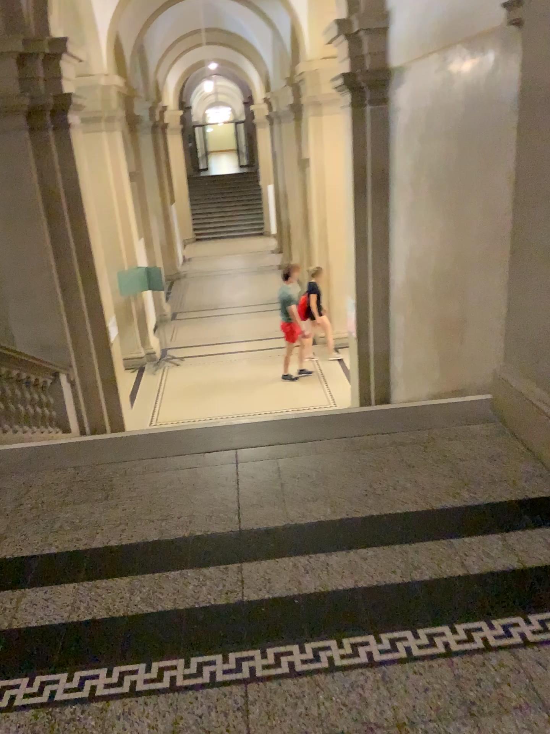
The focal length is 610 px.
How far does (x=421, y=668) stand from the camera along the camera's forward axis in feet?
5.88

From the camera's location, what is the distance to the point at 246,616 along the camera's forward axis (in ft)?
6.70

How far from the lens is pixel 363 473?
9.34ft

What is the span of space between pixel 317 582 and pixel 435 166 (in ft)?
11.0

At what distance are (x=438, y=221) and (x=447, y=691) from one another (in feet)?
11.6

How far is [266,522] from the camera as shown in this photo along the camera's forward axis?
2.55 m

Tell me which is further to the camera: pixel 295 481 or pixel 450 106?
pixel 450 106

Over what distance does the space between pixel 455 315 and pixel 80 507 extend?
3.11 meters

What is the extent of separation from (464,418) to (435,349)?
5.71 feet

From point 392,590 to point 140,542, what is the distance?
3.34 feet

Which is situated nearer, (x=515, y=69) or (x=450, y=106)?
(x=515, y=69)

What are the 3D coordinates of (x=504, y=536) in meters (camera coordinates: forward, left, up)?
(2.33, -0.88, -0.68)

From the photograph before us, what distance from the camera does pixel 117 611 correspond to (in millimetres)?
2125

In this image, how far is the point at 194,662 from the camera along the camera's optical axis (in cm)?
188

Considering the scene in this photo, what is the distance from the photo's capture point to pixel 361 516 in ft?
8.31

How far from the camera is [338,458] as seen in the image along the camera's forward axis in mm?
2990

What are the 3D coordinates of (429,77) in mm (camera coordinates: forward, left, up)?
(4457, -1139, 2054)

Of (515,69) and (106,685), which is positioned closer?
(106,685)

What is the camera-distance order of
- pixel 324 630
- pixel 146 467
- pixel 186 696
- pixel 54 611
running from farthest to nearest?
pixel 146 467, pixel 54 611, pixel 324 630, pixel 186 696

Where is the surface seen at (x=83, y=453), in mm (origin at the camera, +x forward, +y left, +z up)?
(3195, 998, -492)

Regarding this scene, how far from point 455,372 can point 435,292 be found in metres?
0.64

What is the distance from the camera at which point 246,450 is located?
10.3ft

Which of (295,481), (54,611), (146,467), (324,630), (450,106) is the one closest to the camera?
(324,630)
